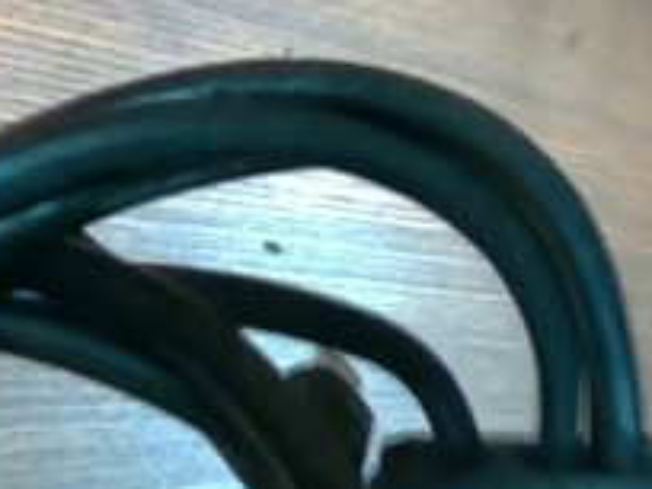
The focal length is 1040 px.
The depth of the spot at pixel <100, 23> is 27.6 cm.
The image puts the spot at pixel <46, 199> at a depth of 9.6 cm.
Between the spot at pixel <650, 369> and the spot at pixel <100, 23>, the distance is 29.5 cm.
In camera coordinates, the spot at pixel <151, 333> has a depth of 10.1 cm.
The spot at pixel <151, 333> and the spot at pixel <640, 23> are 37.4 cm apart.
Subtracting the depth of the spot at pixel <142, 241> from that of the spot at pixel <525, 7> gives 9.5 cm.
